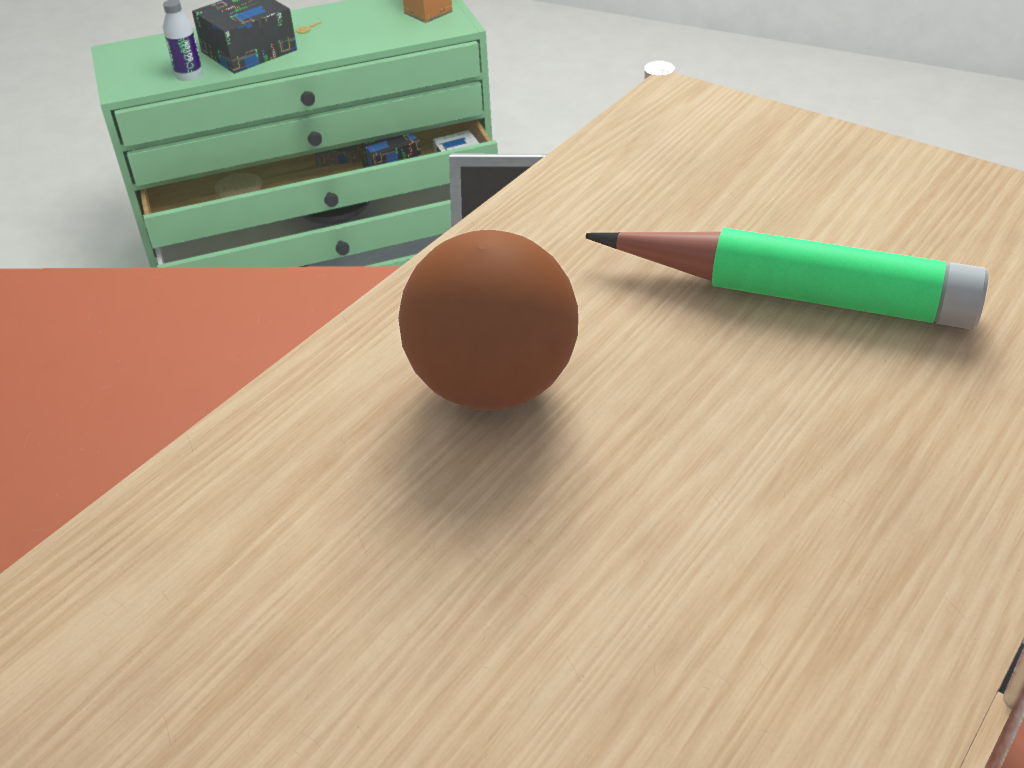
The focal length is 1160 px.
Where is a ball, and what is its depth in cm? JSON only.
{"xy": [488, 320], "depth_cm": 25.5}
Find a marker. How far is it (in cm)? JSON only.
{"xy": [817, 272], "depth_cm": 29.9}
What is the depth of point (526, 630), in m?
0.23
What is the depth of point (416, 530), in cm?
25.6
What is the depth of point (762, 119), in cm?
38.4
